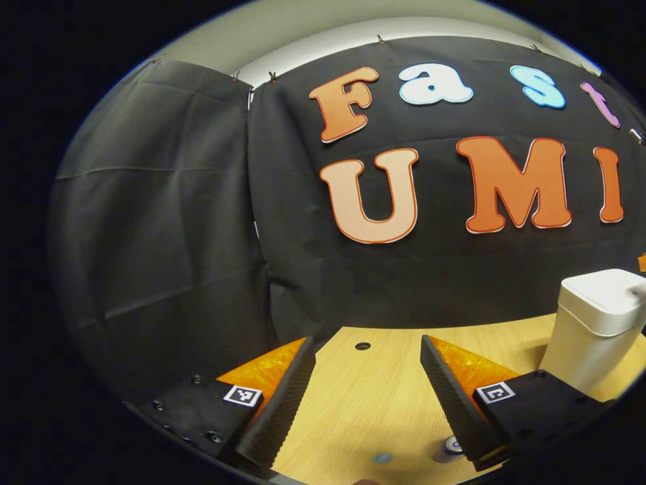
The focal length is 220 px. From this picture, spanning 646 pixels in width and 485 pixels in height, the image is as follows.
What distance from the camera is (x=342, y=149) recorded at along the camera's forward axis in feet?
2.236

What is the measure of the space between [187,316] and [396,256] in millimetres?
695

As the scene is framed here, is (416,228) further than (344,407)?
Yes

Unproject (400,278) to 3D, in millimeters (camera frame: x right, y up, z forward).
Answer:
(247, -134, 656)

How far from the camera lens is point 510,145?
15.08 inches

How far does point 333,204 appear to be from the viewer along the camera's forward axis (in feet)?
2.359

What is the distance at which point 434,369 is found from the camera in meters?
0.098

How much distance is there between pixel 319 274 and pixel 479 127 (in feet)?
2.599

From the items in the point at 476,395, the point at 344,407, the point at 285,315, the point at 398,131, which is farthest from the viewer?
the point at 285,315

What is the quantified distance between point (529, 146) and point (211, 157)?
1055mm

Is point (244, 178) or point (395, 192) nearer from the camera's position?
point (395, 192)

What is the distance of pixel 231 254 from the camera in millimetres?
726

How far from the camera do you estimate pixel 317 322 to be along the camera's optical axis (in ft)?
2.579

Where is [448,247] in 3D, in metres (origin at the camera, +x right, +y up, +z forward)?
(0.369, -0.016, 0.559)

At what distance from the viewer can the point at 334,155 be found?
703mm

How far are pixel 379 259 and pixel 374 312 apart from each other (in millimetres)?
237

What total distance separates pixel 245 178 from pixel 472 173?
2.719 ft

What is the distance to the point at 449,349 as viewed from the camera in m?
0.105

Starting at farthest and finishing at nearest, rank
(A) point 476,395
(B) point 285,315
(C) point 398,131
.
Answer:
(B) point 285,315, (C) point 398,131, (A) point 476,395

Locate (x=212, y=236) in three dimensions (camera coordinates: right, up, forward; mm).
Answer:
(-381, 26, 674)

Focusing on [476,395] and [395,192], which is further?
[395,192]

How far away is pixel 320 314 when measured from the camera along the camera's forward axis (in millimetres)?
782

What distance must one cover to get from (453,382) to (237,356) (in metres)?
0.766
